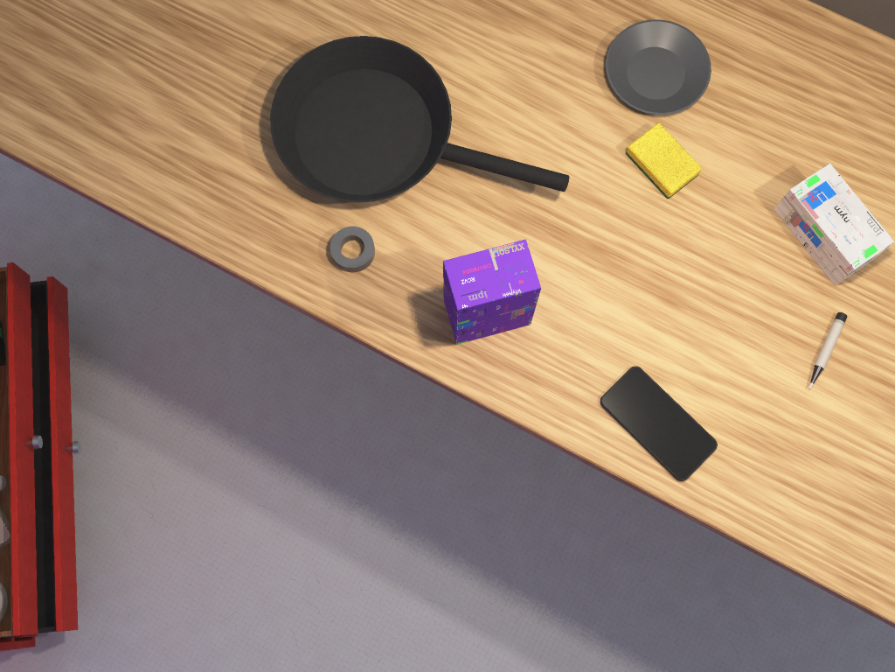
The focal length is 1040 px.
(1) What does the sponge @ (x=663, y=160) measure across?
Solution: 0.06 m.
(2) If I drew a straight line from the marker @ (x=828, y=346) to the box @ (x=833, y=224), how long would it be?
Solution: 0.15 m.
(3) What's your best estimate of how long the sponge @ (x=663, y=160) is?
Solution: 0.09 m.
